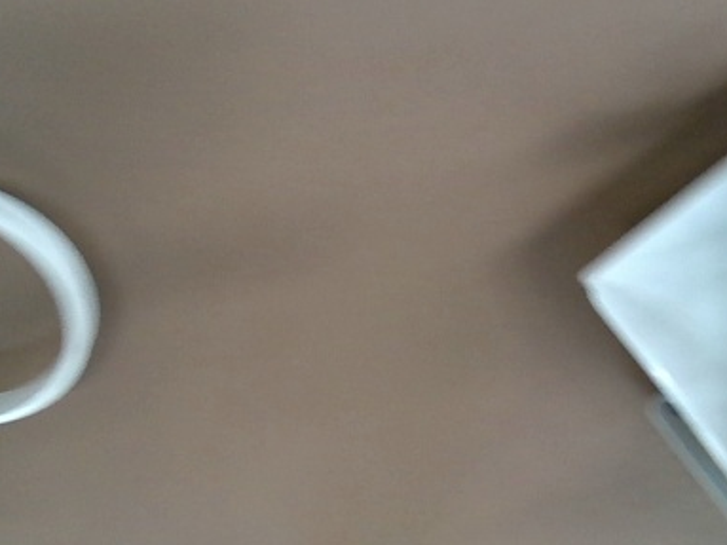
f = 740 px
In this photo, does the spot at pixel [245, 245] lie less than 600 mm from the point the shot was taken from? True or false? True
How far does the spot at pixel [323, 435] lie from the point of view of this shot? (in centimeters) 53.7 cm
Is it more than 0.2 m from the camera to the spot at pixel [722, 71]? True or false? True
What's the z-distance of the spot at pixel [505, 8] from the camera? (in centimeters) 41.4 cm
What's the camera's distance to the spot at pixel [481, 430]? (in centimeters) 55.6 cm
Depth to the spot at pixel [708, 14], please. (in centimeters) 43.0 cm
